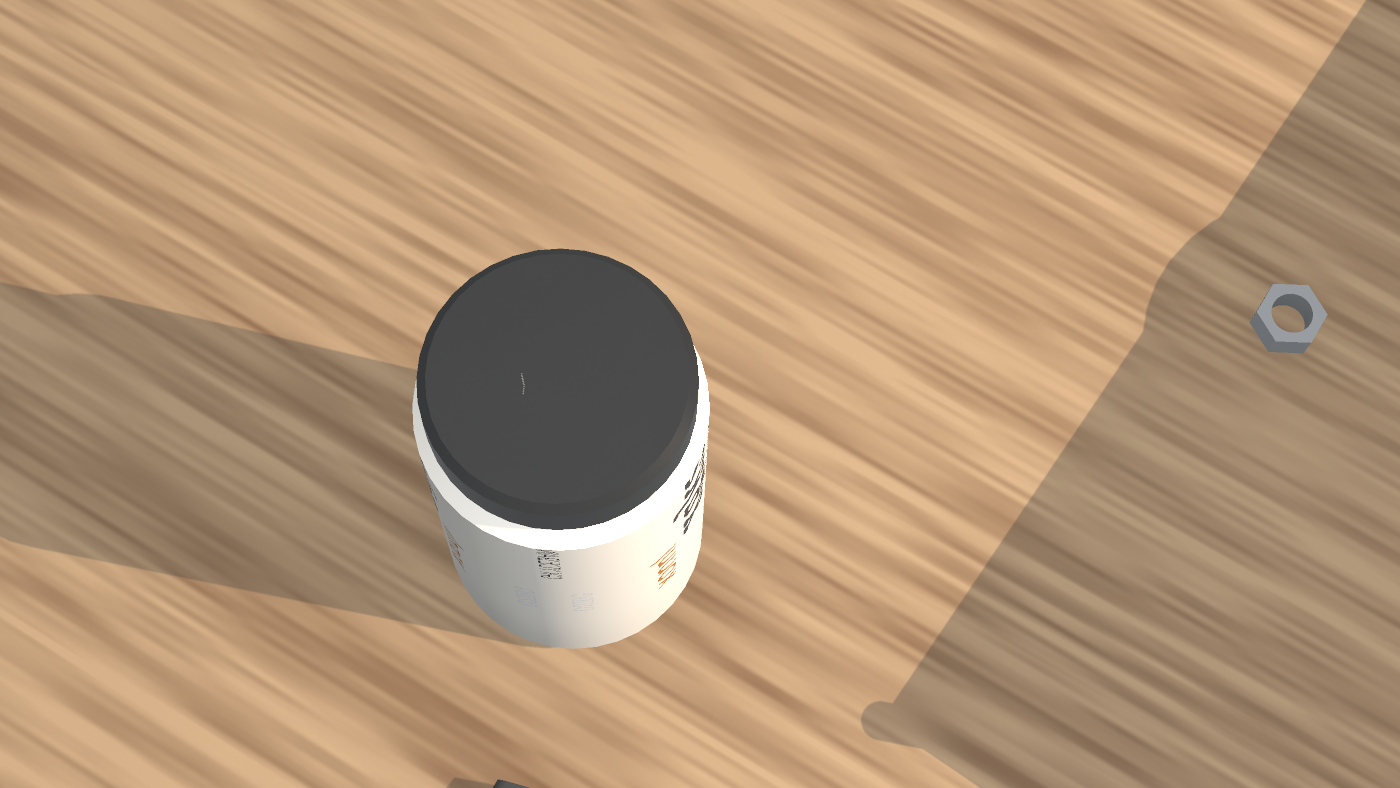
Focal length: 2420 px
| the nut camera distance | 63.7 cm |
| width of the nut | 1.6 cm |
